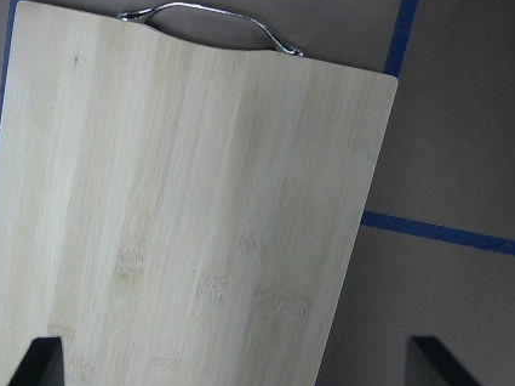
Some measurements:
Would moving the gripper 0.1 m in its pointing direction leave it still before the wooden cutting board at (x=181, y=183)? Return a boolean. True
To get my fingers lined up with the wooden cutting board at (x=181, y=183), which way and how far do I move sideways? Left: 0.7 in
